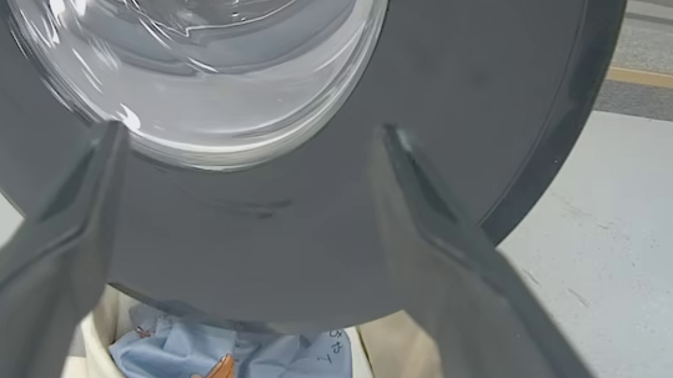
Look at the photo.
Prompt: Where along the depth axis is the point at [141, 15], counting from the camera (inches)? No need to be exact.
Response: 19

Prompt: Checking: how far is the point at [246, 321] from my camera right now (inches)? No need to be exact.
Response: 16

Prompt: Which one is more distant from the lens: the point at [445, 71] or the point at [579, 206]?
Response: point at [579, 206]

Prompt: What distance is the point at [592, 337] from the camera at (inches)? No need to be exact.
Response: 33

Prompt: Length of the straight line joining the point at [445, 71] and the point at [141, 15] (inches)? No need to be exact.
Response: 13

